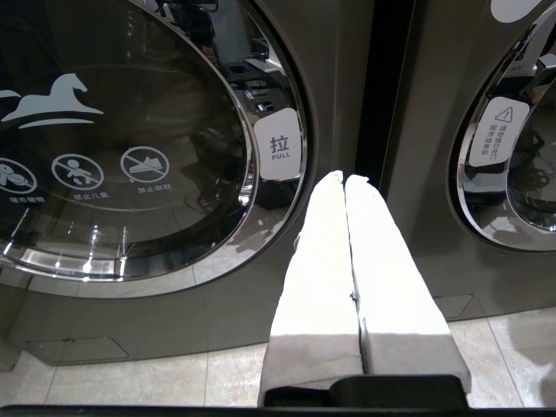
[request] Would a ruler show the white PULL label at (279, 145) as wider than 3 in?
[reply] No
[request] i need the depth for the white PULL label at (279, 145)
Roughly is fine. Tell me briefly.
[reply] The white PULL label at (279, 145) is at a depth of 44 cm.
